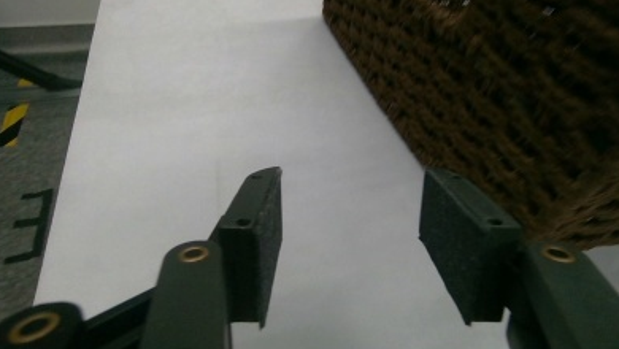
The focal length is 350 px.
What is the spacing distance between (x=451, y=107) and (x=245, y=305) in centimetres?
13.8

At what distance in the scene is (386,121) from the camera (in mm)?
222

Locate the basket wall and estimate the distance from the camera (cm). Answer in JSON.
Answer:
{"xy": [518, 103], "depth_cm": 13.4}

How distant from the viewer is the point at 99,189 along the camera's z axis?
0.564 feet

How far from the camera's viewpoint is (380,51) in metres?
0.220

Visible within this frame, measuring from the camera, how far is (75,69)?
125.8 cm

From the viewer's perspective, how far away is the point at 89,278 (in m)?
0.143

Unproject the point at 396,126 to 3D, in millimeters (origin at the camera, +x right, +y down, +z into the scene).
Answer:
(54, -30, 214)

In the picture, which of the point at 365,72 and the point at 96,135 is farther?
the point at 365,72

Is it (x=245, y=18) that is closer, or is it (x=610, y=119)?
(x=610, y=119)

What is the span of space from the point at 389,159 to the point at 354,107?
0.163 feet

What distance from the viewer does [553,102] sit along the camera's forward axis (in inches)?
4.78

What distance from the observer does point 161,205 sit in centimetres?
16.8

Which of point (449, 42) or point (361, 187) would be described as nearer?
point (449, 42)

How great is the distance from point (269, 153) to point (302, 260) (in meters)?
0.068

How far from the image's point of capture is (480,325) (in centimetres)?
14.0

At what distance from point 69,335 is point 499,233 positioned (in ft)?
0.253

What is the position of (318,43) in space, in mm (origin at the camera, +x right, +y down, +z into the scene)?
(7, -106, 279)
